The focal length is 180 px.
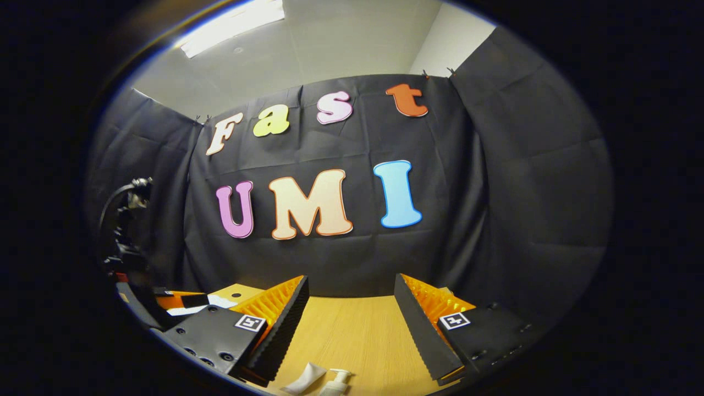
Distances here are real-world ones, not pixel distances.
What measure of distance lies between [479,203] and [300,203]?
811 mm

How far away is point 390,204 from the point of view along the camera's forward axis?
71.2 centimetres

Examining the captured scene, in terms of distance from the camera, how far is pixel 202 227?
0.795 metres

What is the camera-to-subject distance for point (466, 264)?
24.87 inches

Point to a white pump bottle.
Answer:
(336, 382)

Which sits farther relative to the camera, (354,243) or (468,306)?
(354,243)

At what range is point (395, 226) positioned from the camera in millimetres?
698

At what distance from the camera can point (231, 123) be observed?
87.3 centimetres

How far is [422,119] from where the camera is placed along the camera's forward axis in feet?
2.396

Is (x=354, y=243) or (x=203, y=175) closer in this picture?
(x=354, y=243)

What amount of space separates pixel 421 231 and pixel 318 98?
964 mm

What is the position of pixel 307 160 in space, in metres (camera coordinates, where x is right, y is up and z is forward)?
(-0.210, 0.226, 0.788)

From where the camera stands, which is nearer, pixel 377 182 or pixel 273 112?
pixel 377 182

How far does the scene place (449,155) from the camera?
0.672 meters

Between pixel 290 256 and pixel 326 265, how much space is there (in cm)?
17.9

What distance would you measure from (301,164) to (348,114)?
1.260ft

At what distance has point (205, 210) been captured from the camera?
799mm

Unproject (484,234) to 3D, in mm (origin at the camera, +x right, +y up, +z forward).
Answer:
(615, -164, 631)

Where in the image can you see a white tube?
(305, 379)
